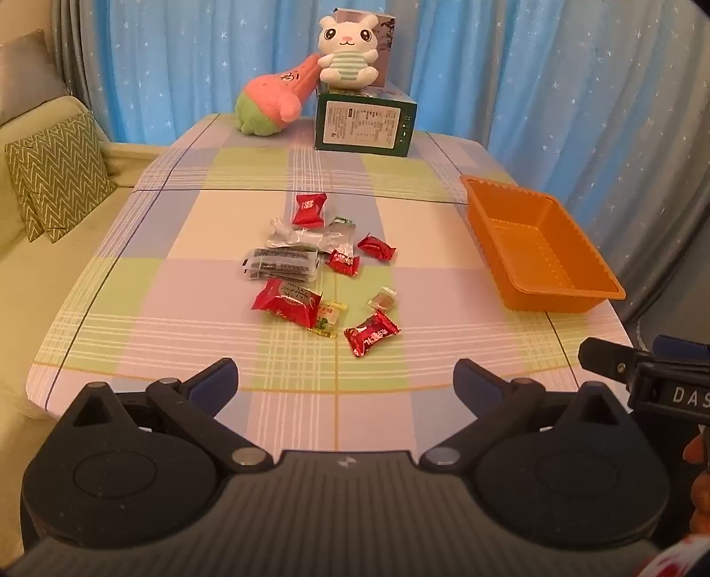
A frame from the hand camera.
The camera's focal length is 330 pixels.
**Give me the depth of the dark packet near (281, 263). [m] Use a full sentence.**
The estimated depth of the dark packet near (281, 263) from the camera is 0.380 m.

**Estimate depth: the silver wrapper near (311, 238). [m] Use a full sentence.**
The silver wrapper near (311, 238) appears at a camera distance of 0.420 m.

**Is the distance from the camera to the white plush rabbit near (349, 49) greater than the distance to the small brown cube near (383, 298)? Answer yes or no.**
Yes

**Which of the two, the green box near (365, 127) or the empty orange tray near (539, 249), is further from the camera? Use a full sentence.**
Measured from the camera, the farther of the green box near (365, 127) and the empty orange tray near (539, 249) is the green box.

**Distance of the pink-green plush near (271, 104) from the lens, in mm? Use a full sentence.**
The z-distance from the camera to the pink-green plush near (271, 104) is 631 mm.

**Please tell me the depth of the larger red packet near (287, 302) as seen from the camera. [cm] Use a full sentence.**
The larger red packet near (287, 302) lies at roughly 33.3 cm from the camera.

